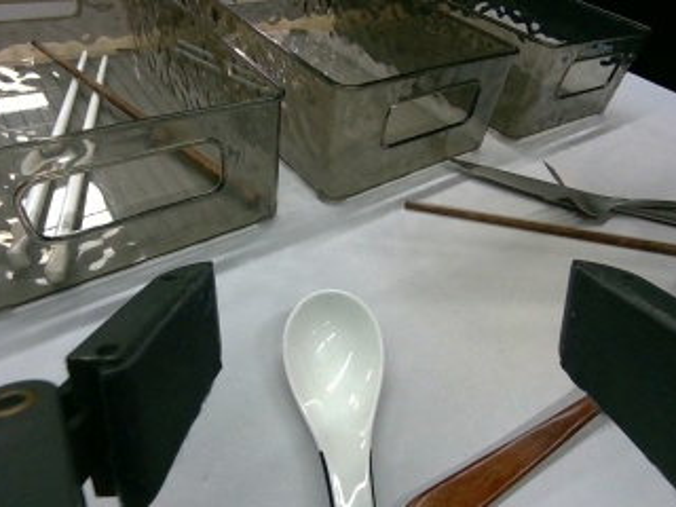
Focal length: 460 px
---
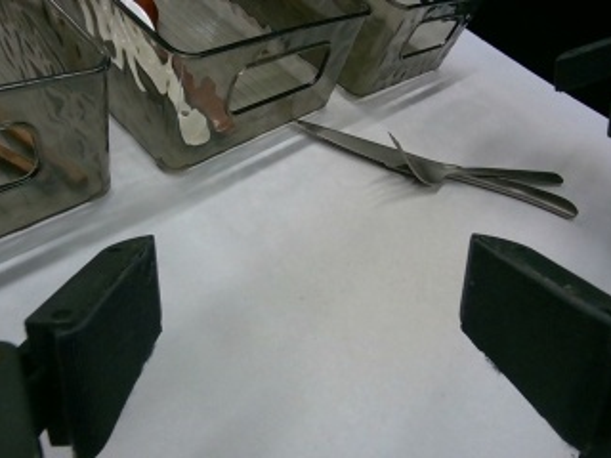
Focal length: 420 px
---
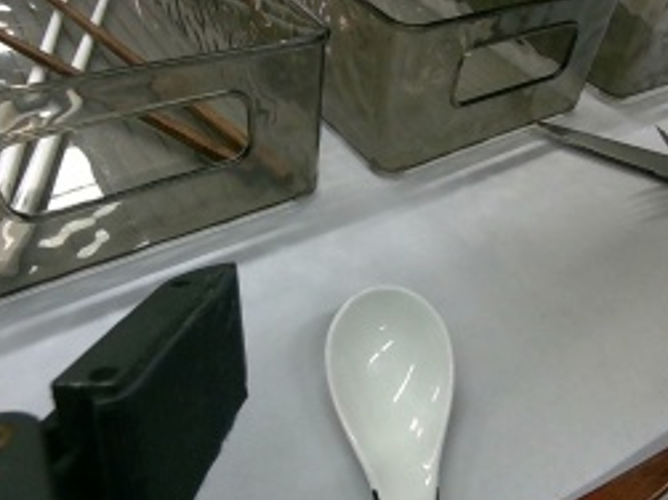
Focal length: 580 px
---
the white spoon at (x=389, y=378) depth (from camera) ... 187 mm
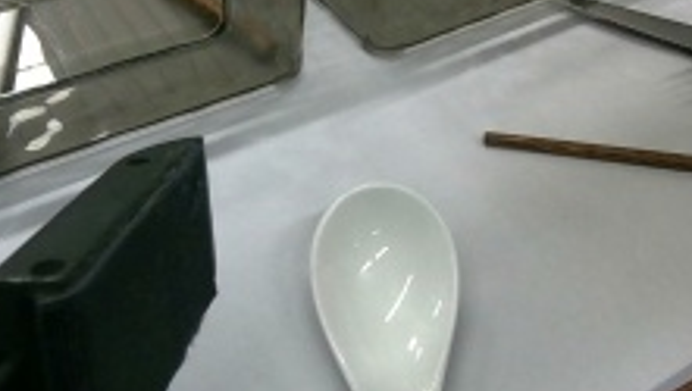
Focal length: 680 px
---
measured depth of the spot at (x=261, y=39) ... 241 mm
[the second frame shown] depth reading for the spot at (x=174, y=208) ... 219 mm
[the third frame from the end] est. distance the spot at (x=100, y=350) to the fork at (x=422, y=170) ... 268 mm
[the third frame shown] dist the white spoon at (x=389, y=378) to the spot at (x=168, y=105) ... 116 mm
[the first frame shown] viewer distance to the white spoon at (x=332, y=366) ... 189 mm
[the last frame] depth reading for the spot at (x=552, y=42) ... 297 mm
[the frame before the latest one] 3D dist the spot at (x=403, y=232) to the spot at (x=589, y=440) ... 113 mm
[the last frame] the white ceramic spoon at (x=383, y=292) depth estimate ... 195 mm
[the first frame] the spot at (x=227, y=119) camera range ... 205 mm
